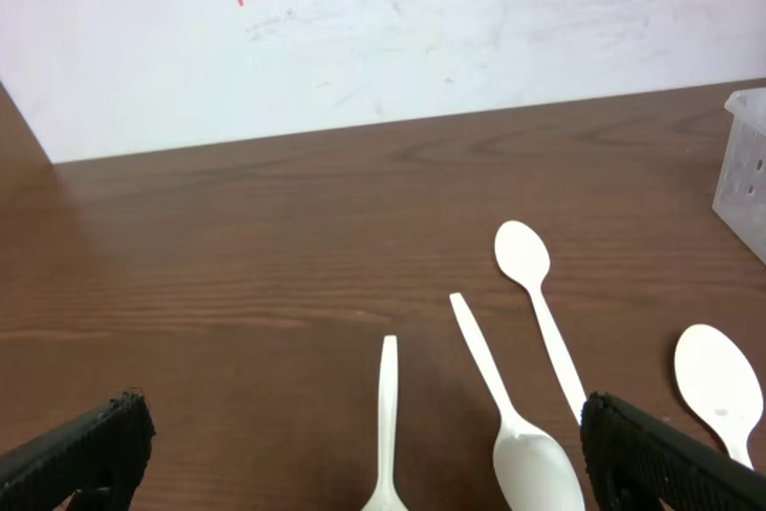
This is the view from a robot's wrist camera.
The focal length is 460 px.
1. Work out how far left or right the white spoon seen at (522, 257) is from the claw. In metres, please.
right 0.122 m
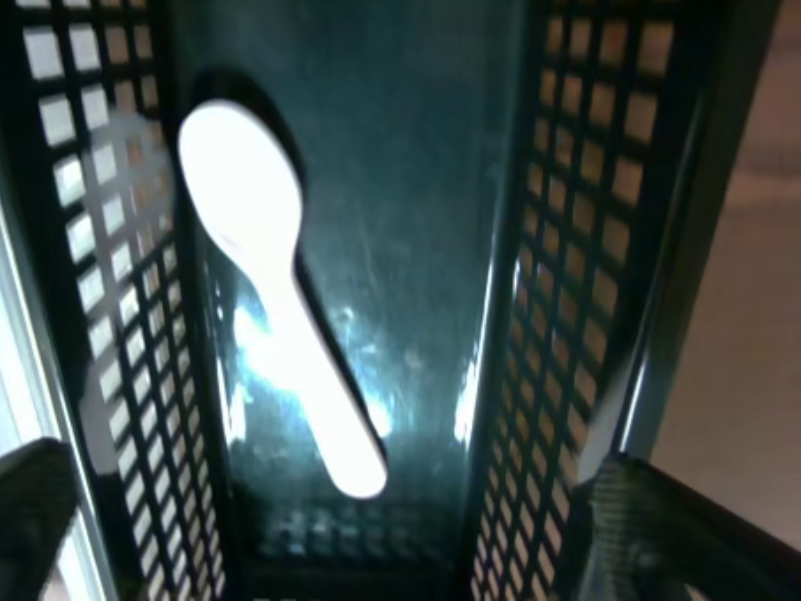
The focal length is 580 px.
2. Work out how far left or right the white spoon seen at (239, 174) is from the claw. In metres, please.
left 0.029 m
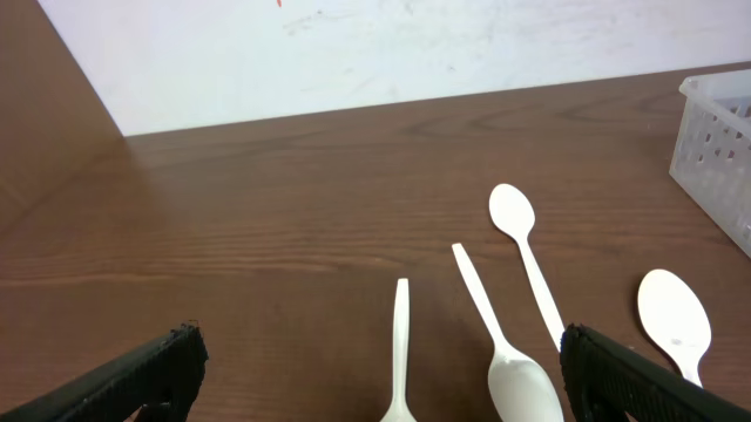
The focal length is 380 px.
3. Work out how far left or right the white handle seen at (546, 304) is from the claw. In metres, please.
right 0.122 m
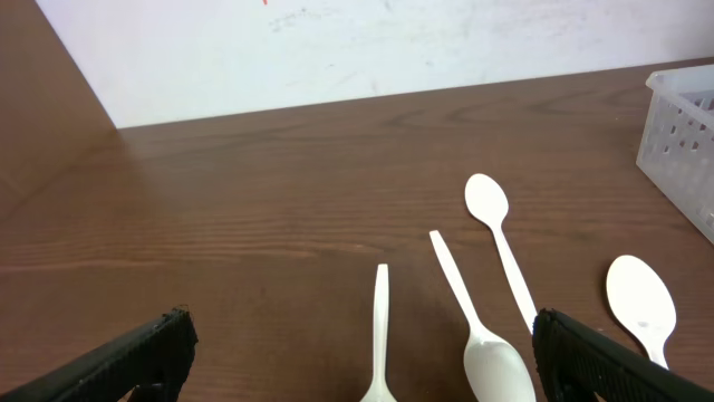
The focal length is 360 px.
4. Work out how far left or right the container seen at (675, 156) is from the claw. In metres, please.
right 0.266 m
